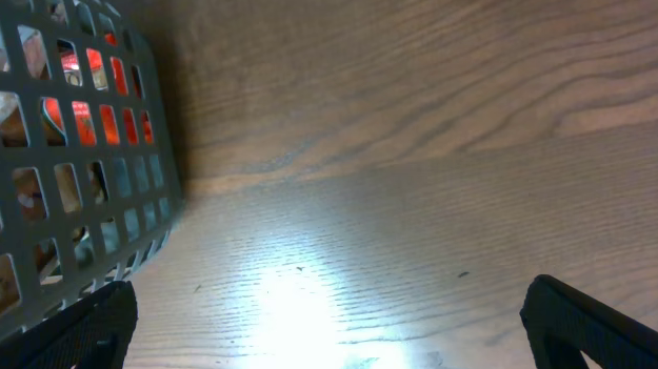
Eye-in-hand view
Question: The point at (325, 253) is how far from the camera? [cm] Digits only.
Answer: 31.9

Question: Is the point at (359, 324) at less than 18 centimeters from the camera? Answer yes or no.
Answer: No.

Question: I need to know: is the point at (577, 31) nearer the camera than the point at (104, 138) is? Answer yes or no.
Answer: No.

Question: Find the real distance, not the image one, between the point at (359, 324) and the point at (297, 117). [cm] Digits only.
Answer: 20.3

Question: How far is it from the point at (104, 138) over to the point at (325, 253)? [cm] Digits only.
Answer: 19.9

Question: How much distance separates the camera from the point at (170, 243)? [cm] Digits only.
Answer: 33.8

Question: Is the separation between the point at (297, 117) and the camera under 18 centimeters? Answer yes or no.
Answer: No.

